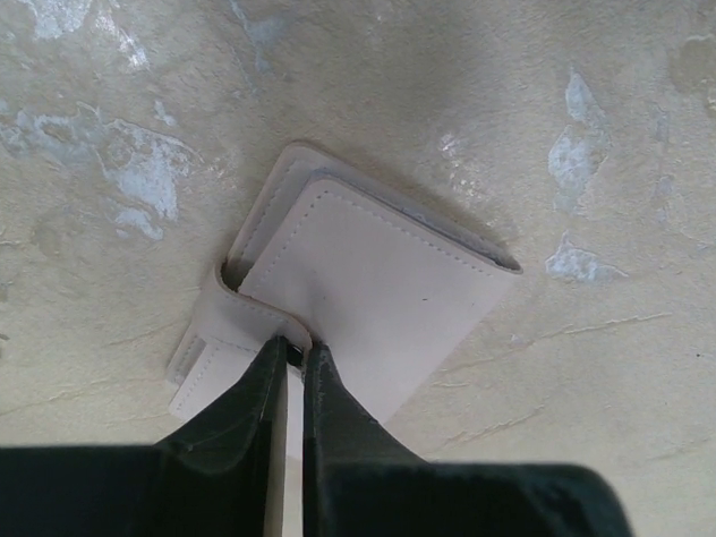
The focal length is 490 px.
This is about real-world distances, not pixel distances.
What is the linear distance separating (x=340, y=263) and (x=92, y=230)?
7.8cm

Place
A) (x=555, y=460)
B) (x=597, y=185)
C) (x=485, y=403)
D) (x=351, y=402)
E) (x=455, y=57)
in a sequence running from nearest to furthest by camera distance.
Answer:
(x=351, y=402) → (x=455, y=57) → (x=597, y=185) → (x=485, y=403) → (x=555, y=460)

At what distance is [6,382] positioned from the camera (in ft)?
0.568

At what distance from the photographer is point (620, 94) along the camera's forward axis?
135mm

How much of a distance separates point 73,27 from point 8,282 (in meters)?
0.086

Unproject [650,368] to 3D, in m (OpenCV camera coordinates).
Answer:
(0.112, 0.039, 0.193)

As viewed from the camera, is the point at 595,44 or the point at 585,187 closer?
the point at 595,44

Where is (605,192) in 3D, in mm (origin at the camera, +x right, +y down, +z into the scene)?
(74, -23, 150)

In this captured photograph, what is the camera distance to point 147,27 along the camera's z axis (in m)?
0.116

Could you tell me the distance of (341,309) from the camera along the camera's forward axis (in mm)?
140

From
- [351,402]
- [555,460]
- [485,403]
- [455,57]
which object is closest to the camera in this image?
[351,402]

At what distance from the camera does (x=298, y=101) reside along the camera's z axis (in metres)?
0.128

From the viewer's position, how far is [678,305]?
17.7 centimetres

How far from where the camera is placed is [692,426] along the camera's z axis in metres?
0.214

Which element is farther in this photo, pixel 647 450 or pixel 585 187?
pixel 647 450

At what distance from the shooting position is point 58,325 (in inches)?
6.34

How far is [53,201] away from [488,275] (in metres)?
0.128

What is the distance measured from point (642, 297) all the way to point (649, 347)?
0.083ft

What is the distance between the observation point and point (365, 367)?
15.6cm

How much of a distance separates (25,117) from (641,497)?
29.6cm

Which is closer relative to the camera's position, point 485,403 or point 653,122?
point 653,122

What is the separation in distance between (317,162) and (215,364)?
70 millimetres

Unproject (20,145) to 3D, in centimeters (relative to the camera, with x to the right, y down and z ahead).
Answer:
(-9.3, -3.4, 12.8)
